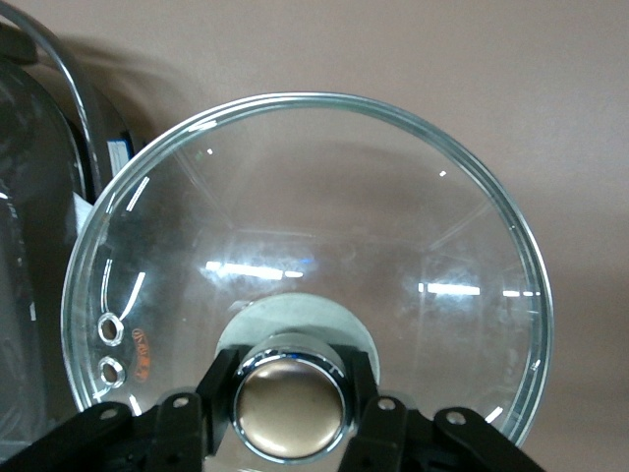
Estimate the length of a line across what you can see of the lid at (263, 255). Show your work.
Actual span ≈ 22.2 cm
Edges: (79, 241), (546, 277)
Apparent span = √((546 - 79)² + (277 - 241)²) = 468 px
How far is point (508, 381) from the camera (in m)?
0.20
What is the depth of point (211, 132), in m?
0.18
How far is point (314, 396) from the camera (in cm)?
13.1
